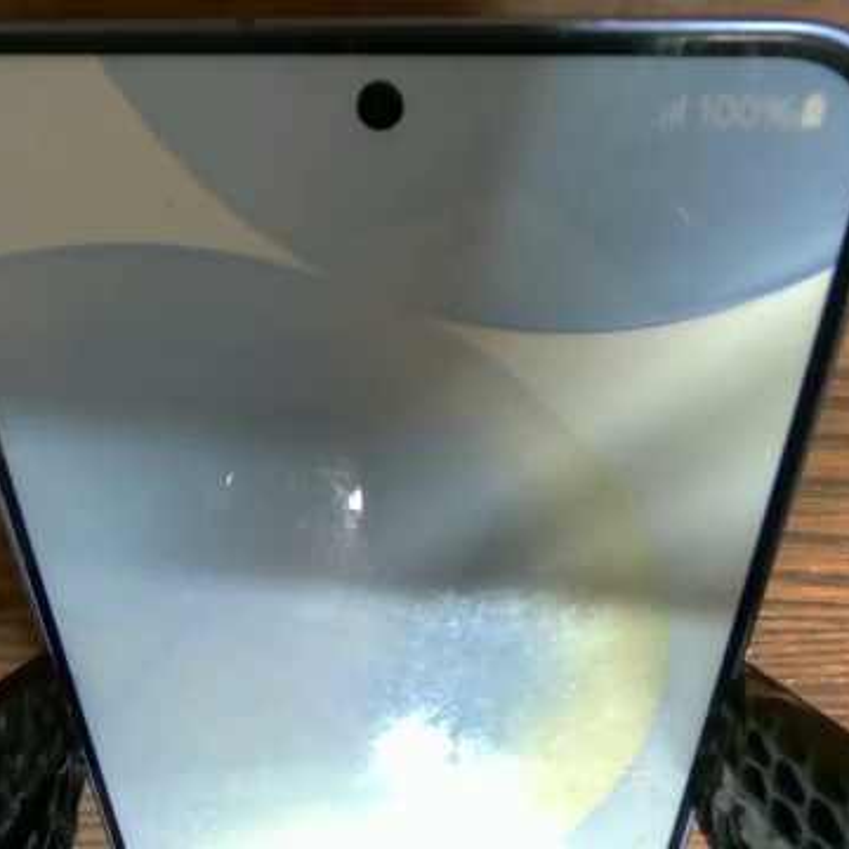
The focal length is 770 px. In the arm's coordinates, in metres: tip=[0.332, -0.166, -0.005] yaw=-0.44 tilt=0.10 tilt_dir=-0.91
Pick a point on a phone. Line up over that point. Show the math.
Phone: pixel (395, 354)
Where the gripper would land: (399, 697)
Offset right in the image ~ -0.001 m
Offset up in the image ~ 0.049 m
Image right, in the arm's axes = (cos(yaw), sin(yaw)) = (cos(-0.44), sin(-0.44)) = (0.905, -0.426)
Image up, in the arm's axes = (-sin(yaw), cos(yaw)) = (0.426, 0.905)
Move = offset right * image right + offset up * image up = -0.001 * (0.905, -0.426) + 0.049 * (0.426, 0.905) = (0.020, 0.045) m
New position = tip + move = (0.332, -0.166) + (0.020, 0.045) = (0.352, -0.121) m
Length of the move = sqrt(0.020**2 + 0.045**2) = 0.049 m
Lined up before moving (within 0.02 m)? 0.049 >= 0.02, so no
